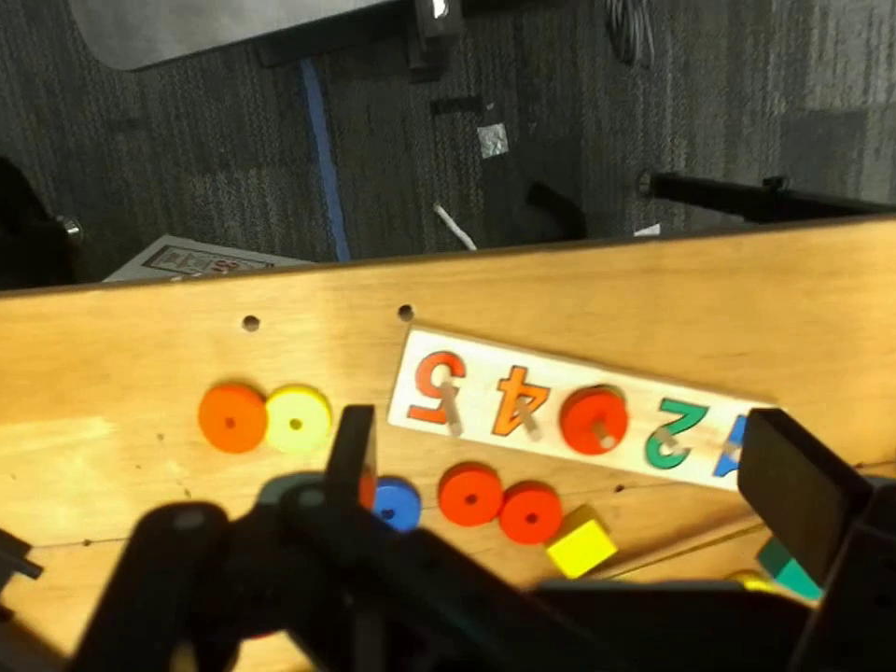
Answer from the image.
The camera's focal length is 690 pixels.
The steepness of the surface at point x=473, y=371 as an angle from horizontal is 1°.
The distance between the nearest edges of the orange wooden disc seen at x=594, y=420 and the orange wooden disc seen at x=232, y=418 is 6.1 inches.
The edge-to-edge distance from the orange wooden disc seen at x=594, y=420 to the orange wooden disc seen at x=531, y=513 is 1.2 inches.
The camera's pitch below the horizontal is 71°.
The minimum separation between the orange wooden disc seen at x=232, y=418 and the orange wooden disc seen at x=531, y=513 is 5.4 inches.
